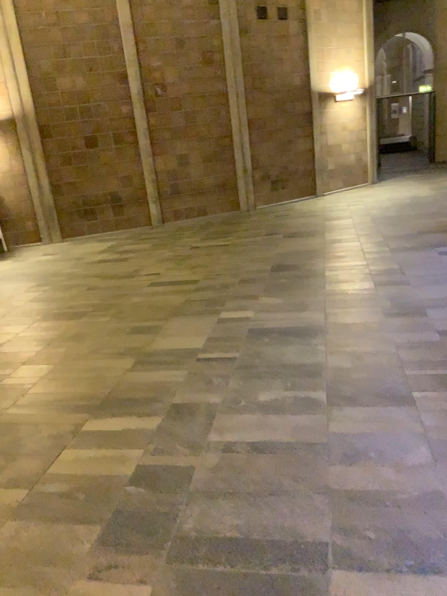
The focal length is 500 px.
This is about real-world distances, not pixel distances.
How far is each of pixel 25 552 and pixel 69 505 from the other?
0.27 meters

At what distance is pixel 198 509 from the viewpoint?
205 centimetres

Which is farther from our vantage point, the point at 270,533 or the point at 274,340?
the point at 274,340

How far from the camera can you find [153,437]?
102 inches

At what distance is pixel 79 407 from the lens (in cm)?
300

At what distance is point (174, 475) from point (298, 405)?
0.82 meters

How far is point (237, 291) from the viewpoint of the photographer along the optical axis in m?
4.87

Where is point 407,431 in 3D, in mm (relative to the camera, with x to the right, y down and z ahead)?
(895, 674, 2398)

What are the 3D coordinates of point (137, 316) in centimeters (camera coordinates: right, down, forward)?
(-77, 23, 450)

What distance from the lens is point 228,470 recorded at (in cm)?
227

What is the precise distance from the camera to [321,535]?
1.84 metres

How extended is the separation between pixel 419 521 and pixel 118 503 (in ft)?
4.00

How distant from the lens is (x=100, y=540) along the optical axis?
1.94 meters

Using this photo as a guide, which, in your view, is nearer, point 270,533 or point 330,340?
point 270,533

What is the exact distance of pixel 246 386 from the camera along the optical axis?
3025 mm

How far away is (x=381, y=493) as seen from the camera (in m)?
2.02

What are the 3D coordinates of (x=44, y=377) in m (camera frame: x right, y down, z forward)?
(-1.25, 0.60, 3.48)

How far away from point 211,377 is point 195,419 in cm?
50

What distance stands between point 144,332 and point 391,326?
1.94 m

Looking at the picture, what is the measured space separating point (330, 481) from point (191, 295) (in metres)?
2.99
